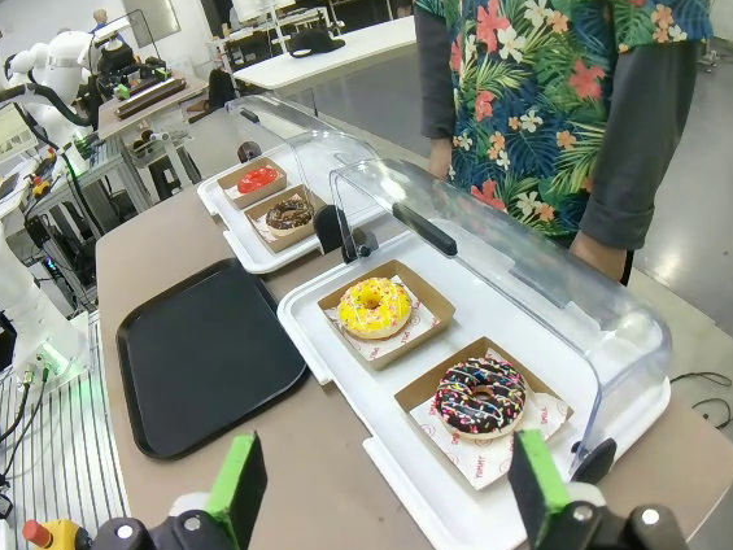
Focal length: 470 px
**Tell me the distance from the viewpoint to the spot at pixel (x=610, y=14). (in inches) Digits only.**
15.8

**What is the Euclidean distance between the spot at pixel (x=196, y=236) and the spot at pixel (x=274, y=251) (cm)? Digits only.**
24.0

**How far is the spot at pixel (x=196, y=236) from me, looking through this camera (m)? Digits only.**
0.909

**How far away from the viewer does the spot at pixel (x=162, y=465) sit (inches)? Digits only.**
19.8

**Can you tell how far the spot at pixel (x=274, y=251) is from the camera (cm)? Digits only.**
76.8

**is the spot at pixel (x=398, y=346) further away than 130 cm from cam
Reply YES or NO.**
NO.

